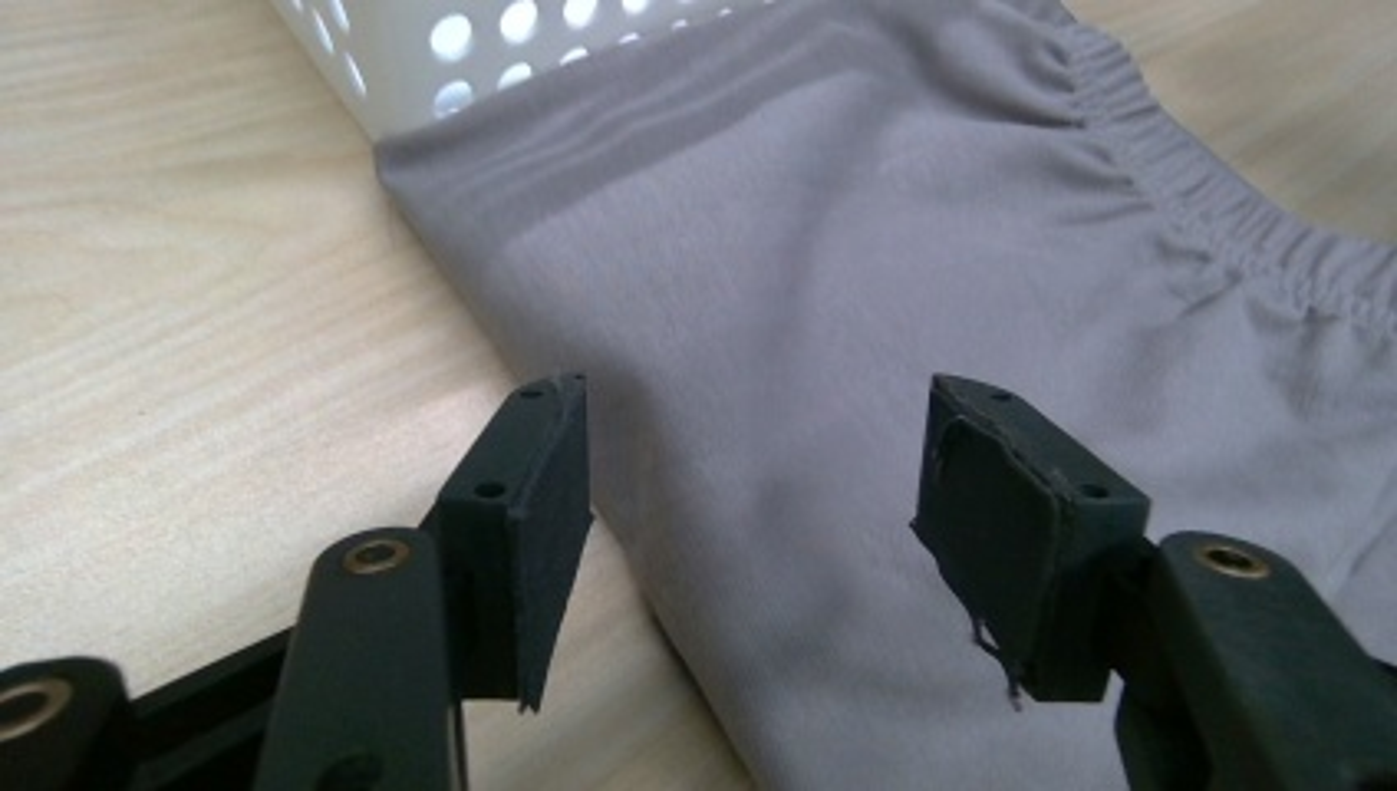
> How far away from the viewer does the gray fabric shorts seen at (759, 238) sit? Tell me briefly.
The camera is 16.6 cm from the gray fabric shorts seen at (759, 238).
